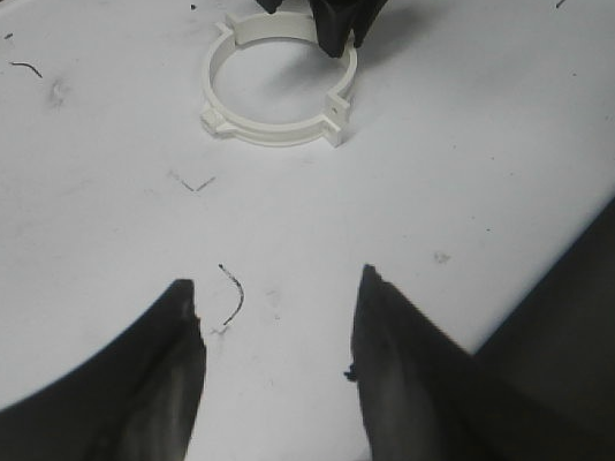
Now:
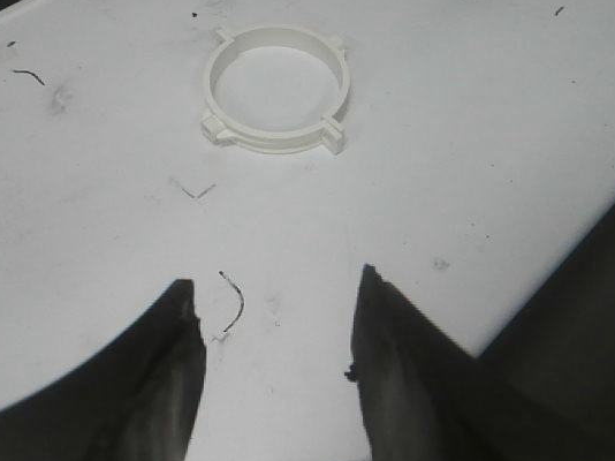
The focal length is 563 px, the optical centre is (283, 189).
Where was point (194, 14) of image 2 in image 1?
[192, 6]
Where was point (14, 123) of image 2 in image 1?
[12, 116]
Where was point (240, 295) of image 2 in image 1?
[239, 288]
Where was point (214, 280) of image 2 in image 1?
[214, 273]
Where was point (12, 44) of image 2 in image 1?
[9, 36]
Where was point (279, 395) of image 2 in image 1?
[279, 389]
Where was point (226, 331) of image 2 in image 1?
[226, 324]
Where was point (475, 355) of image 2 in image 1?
[473, 351]
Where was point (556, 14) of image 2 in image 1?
[557, 6]
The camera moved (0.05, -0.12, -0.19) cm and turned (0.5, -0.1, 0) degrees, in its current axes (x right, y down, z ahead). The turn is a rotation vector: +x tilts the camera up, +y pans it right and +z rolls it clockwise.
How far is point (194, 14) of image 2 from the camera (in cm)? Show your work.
Same point in image 1: (192, 6)
Lens distortion: small
With the camera's turn undone = (192, 6) rotated by (-0.5, 0.1, 0) degrees = (193, 11)
Parallax in y = 11 - 14 = -3 px, too small to triangulate
Depth by eye ≈ 51.7 cm
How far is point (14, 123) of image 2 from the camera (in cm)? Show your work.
Same point in image 1: (12, 116)
Lens distortion: small
With the camera's turn undone = (12, 116) rotated by (-0.5, 0.1, 0) degrees = (14, 121)
Parallax in y = 121 - 123 = -2 px, too small to triangulate
Depth by eye ≈ 45.1 cm
